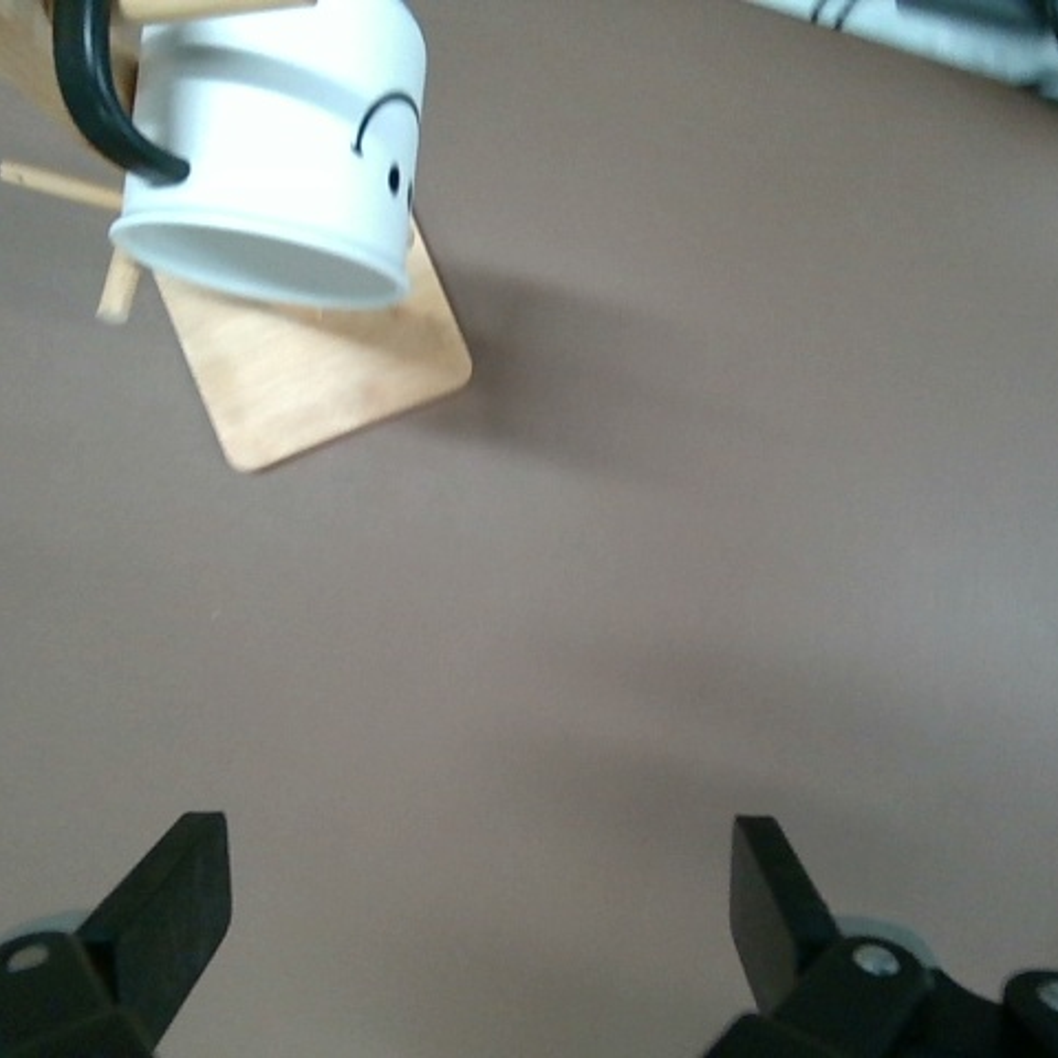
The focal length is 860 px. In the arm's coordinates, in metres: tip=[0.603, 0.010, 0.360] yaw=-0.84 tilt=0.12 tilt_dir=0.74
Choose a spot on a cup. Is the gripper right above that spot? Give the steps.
Cup: pixel (276, 150)
Spot straight below the gripper: (520, 657)
Offset right in the picture: about -0.058 m
Offset up in the picture: about 0.176 m
Picture right, in the arm's axes = (cos(yaw), sin(yaw)) = (cos(-0.84), sin(-0.84)) = (0.667, -0.745)
Picture up, in the arm's axes = (-sin(yaw), cos(yaw)) = (0.745, 0.667)
Move = offset right * picture right + offset up * picture up = -0.058 * (0.667, -0.745) + 0.176 * (0.745, 0.667) = (0.092, 0.161) m
Goal = tip + move = (0.603, 0.010) + (0.092, 0.161) = (0.695, 0.171) m
Distance to move = sqrt(0.092^2 + 0.161^2) = 0.185 m
Lined up (within 0.02 m)? 0.185 >= 0.02, so no
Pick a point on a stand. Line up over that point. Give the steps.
Stand: pixel (322, 369)
Spot straight below the gripper: (520, 657)
Offset right in the picture: about -0.117 m
Offset up in the picture: about 0.180 m
Picture right, in the arm's axes = (cos(yaw), sin(yaw)) = (cos(-0.84), sin(-0.84)) = (0.667, -0.745)
Picture up, in the arm's axes = (-sin(yaw), cos(yaw)) = (0.745, 0.667)
Move = offset right * picture right + offset up * picture up = -0.117 * (0.667, -0.745) + 0.180 * (0.745, 0.667) = (0.056, 0.207) m
Goal = tip + move = (0.603, 0.010) + (0.056, 0.207) = (0.659, 0.217) m
Distance to move = sqrt(0.056^2 + 0.207^2) = 0.214 m
Lined up to begin with (within 0.02 m)? 0.214 >= 0.02, so no
